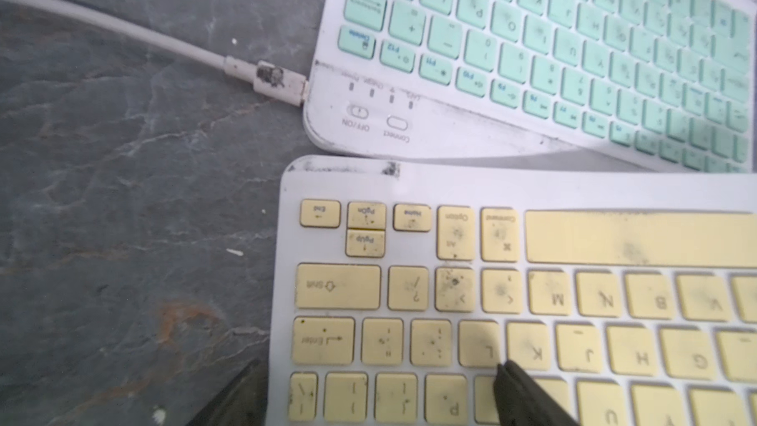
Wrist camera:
Is moving up or moving down in the wrist cam view what aims the gripper at the wireless keyboard at pixel (613,279)?

up

Which direction and how far sideways to align the fingertips with the wireless keyboard at pixel (613,279)? In inches, please. Round it.

right by 3

